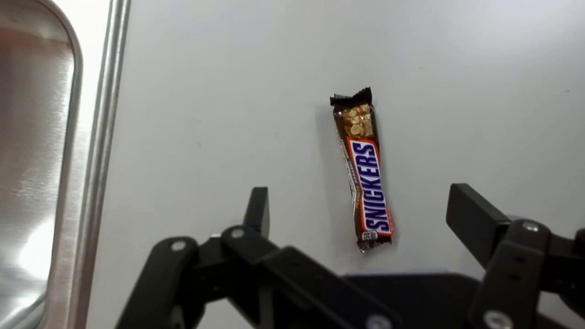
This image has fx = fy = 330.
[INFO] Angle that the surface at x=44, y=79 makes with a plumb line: 78°
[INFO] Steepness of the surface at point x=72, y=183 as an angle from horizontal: 15°
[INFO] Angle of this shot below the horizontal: 80°
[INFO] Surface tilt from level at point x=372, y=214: 5°
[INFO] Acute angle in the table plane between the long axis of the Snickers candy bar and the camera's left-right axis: 78°
